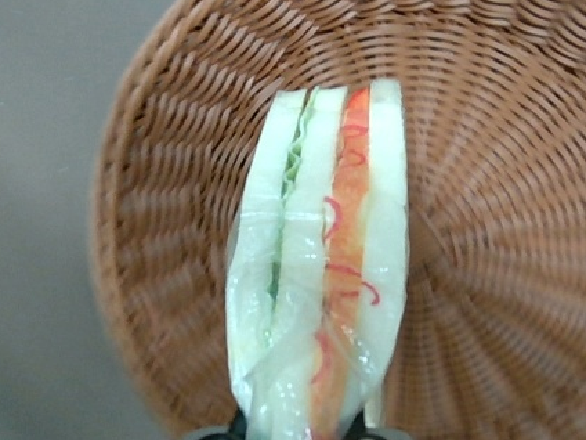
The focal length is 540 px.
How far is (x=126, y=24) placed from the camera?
301 mm

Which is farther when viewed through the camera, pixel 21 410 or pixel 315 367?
pixel 21 410

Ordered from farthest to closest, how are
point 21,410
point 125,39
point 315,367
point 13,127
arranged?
point 21,410 → point 13,127 → point 125,39 → point 315,367

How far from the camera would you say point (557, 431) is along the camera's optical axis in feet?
0.80

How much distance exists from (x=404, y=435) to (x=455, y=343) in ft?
0.48

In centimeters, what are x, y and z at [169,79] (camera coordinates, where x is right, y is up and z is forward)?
(-5.6, 6.4, 25.2)

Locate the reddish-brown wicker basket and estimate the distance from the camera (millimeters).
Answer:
[565,169], 245 millimeters

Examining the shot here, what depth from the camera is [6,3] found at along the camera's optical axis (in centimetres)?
31.7

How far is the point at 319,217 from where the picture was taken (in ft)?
0.51

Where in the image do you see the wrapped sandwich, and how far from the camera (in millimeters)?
(324,294), 144 millimeters

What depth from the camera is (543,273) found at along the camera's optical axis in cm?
25.3

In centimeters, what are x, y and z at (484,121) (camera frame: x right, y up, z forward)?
(9.4, 4.8, 25.5)

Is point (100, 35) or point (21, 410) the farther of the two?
point (21, 410)

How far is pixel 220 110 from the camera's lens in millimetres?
278

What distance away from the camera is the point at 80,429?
347mm

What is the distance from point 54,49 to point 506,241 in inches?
10.48

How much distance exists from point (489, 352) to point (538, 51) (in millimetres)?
149

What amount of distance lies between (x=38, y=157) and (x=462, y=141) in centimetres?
24.0

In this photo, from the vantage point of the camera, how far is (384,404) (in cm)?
28.7
